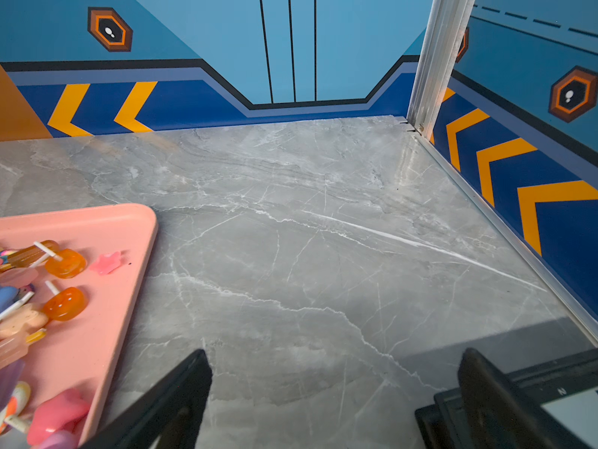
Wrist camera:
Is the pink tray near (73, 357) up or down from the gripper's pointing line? down
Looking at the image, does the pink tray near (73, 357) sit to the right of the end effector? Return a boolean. false
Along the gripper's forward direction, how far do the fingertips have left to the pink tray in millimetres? 44 millimetres
